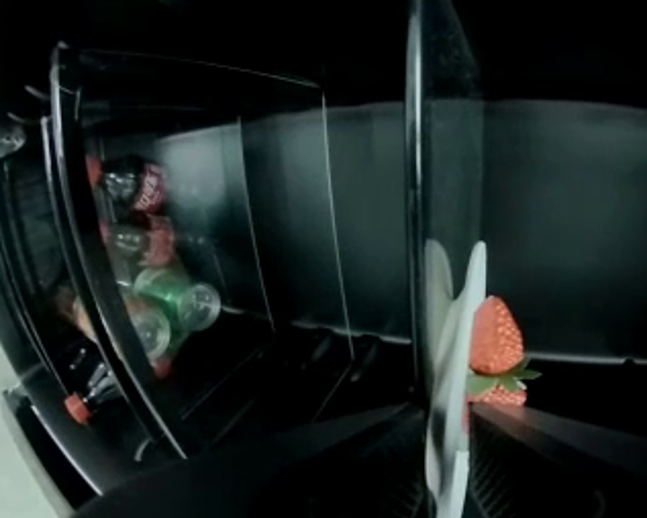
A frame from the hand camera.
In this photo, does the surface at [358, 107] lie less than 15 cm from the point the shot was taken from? No.
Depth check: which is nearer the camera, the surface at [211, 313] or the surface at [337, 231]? surface at [337, 231]
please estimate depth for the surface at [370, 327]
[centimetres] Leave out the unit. 35
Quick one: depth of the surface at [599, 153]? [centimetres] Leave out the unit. 17
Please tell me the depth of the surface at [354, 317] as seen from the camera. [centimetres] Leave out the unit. 36
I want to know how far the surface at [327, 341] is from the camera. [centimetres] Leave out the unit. 38
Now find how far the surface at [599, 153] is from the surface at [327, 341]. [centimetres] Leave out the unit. 35
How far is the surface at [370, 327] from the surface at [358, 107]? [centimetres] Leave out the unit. 23
